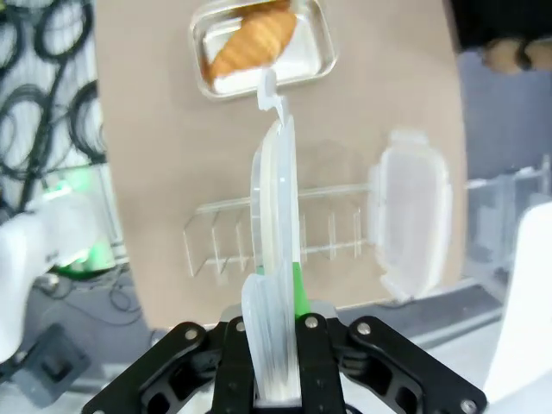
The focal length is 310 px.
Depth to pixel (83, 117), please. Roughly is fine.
56 cm
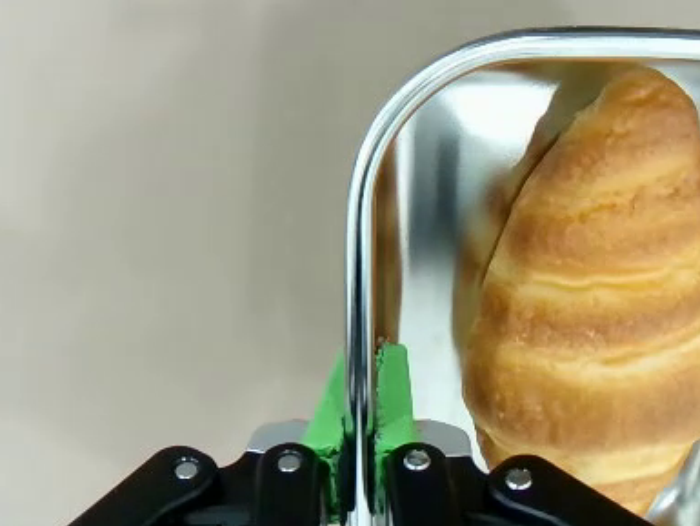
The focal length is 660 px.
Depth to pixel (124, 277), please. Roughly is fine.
31 cm
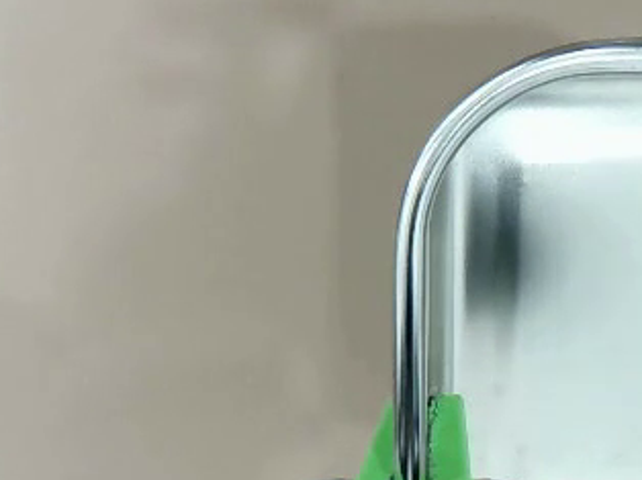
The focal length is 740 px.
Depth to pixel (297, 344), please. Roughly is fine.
37 cm
